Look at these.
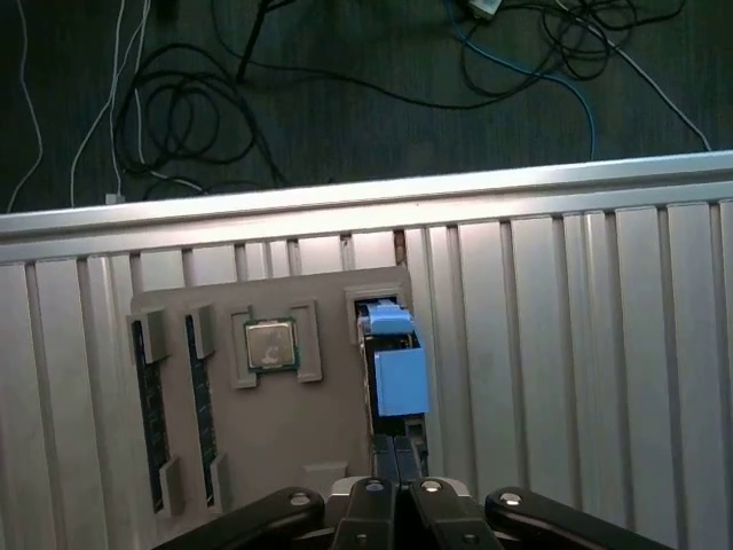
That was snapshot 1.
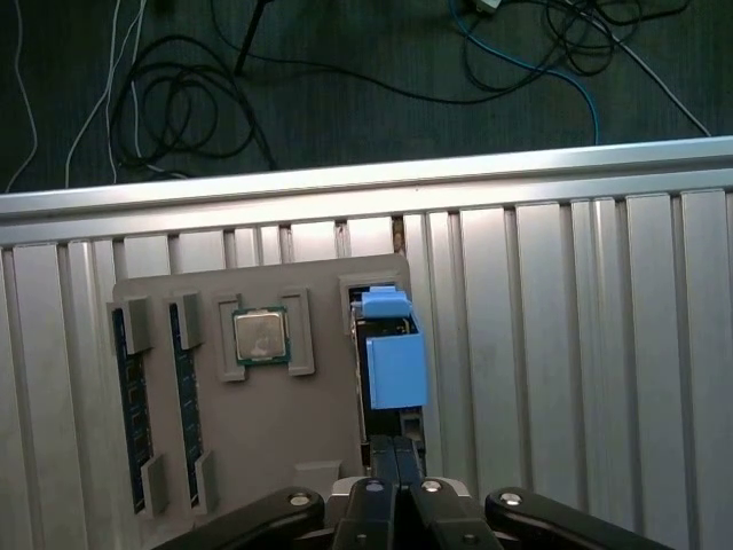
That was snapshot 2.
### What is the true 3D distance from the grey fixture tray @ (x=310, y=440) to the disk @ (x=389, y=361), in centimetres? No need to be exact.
18 centimeters.

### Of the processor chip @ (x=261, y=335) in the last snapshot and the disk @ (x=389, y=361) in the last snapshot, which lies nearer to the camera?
The disk.

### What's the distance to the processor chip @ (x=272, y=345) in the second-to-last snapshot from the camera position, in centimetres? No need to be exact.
32 centimeters.

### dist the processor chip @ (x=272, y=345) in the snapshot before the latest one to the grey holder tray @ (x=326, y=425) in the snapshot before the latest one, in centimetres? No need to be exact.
7 centimeters.

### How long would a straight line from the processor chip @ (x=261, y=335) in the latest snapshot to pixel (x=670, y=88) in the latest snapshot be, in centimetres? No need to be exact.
132 centimeters.

